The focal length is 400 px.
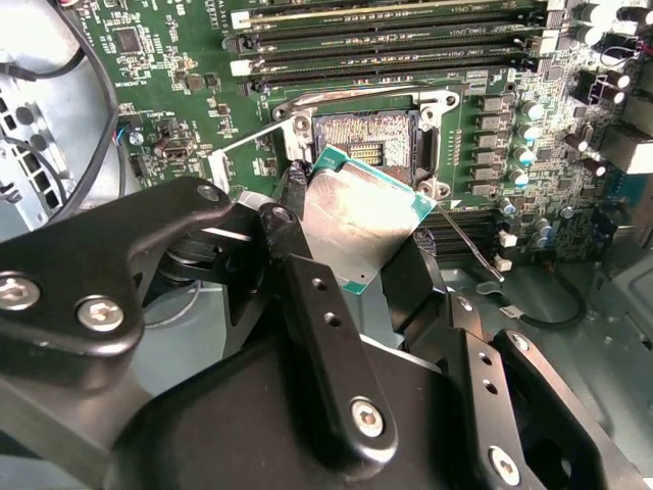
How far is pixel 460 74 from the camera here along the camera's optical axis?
0.696 feet

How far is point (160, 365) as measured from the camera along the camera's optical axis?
0.240 metres

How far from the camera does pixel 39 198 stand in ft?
0.606

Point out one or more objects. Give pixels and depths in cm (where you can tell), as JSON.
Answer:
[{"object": "thin locking lever", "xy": [469, 246]}, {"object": "cpu", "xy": [357, 218], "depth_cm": 14.4}]

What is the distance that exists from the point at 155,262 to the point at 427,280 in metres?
0.081

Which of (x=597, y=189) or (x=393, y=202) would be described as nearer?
(x=393, y=202)

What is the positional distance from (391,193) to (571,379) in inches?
6.17

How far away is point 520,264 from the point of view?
0.285m

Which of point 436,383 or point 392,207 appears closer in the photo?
point 436,383

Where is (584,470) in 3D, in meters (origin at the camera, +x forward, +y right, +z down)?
(0.083, 0.054, 0.047)

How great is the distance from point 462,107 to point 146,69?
0.173 m

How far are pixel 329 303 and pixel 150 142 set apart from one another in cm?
19.9

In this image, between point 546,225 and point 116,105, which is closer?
point 116,105

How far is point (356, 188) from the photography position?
139mm

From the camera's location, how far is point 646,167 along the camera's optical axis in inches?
8.25

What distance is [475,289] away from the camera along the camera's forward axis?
27.7 cm

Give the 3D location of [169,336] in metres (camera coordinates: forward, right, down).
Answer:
(0.259, -0.100, 0.060)

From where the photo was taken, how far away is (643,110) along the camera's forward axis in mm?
206
